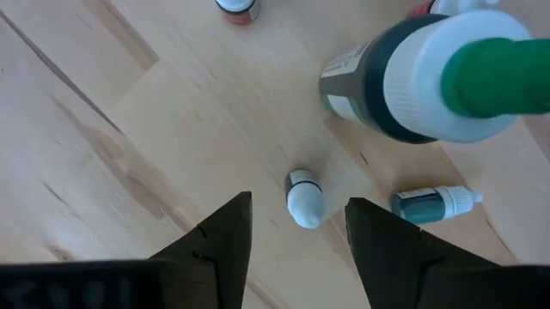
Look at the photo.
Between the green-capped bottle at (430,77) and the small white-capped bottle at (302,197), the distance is 8.1 cm.
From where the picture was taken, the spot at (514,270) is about 4.1 cm away.
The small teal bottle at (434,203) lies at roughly 14.7 cm from the camera.
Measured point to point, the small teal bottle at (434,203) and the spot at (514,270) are 11.7 cm apart.
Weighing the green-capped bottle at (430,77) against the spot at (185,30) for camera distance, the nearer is the green-capped bottle at (430,77).
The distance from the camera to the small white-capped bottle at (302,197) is 12.7 cm.
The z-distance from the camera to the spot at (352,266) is 17.5 cm.
